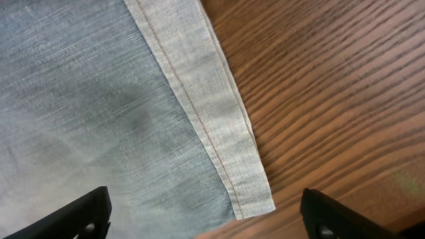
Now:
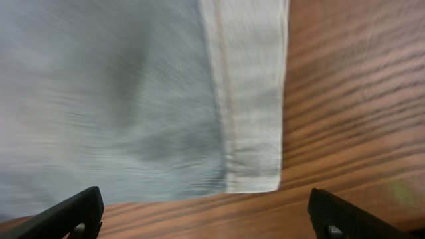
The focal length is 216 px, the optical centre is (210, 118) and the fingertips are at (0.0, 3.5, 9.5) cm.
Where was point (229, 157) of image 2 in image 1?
[231, 192]
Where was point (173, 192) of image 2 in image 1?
[196, 228]
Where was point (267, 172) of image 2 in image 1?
[262, 197]
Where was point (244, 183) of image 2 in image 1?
[247, 209]
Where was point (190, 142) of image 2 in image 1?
[198, 187]
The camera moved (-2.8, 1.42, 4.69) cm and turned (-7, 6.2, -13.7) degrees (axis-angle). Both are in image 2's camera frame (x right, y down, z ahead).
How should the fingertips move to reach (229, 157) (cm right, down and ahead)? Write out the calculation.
Match in image 1: (231, 192)
Lens distortion: small
Without the rotation = (231, 192) rotated by (7, -6.2, 13.7) degrees = (193, 164)
Shift in x = 193 - 229 = -36 px
Pixels from centre = 193 - 210 = -17 px
Depth = (focal length × move right - pixels from centre × move ahead) / shift = (216 × (-2.8) - (-17) × 4.69) / (-36) = (-604.8 - (-79.73)) / (-36) = -525.07 / (-36) = 14.6 cm
Right of the camera = (x - centre x) × depth / focal length = (229 - 210) × 14.6 / 216 = 1.3 cm
Down from the camera = (y - centre y) × depth / focal length = (157 - 118) × 14.6 / 216 = 2.6 cm
Offset = (right, down, depth) - fingertips = (1.3, 2.6, 14.6) - (0.0, 3.5, 9.5) = (1.3, -0.9, 5.1) cm
Would the fingertips close on that exact spot? no
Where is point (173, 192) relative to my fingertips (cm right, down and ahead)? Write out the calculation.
Match in image 1: (196, 228)
Lens distortion: small
Without the rotation = (196, 228) rotated by (7, -6.2, 13.7) degrees = (152, 190)
Shift in x = 152 - 173 = -21 px
Pixels from centre = 152 - 210 = -58 px
Depth = (focal length × move right - pixels from centre × move ahead) / shift = (216 × (-2.8) - (-58) × 4.69) / (-21) = (-604.8 - (-272.02)) / (-21) = -332.78 / (-21) = 15.8 cm
Right of the camera = (x - centre x) × depth / focal length = (173 - 210) × 15.8 / 216 = -2.7 cm
Down from the camera = (y - centre y) × depth / focal length = (192 - 118) × 15.8 / 216 = 5.4 cm
Offset = (right, down, depth) - fingertips = (-2.7, 5.4, 15.8) - (0.0, 3.5, 9.5) = (-2.7, 1.9, 6.3) cm
Would the fingertips close on that exact spot? no
